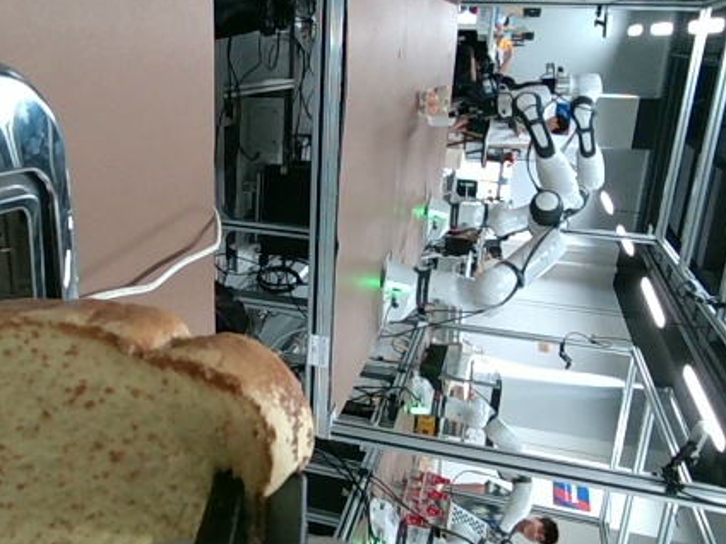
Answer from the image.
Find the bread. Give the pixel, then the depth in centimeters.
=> (7,437), 15.6 centimetres
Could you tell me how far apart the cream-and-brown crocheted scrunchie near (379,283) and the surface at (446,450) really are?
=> Not found
